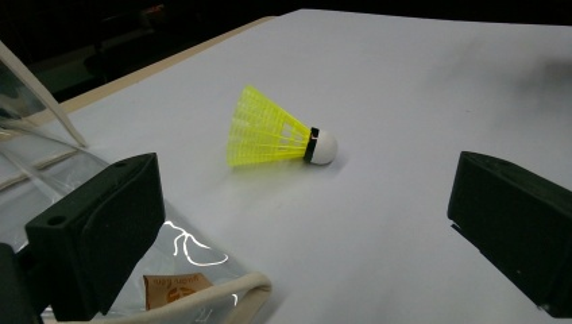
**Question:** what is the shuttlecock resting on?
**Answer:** a white tabletop

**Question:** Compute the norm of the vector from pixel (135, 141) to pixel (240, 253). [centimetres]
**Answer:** 17.3 cm.

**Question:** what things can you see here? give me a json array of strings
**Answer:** ["shuttlecock", "clear plastic bag", "white table", "black gripper fingers"]

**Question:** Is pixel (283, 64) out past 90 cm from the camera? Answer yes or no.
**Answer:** No.

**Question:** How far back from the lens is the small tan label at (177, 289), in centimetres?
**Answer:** 13.5 cm.

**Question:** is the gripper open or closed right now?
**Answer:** it's open

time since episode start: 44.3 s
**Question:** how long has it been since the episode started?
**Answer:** it's been 44.3 s since the episode started.

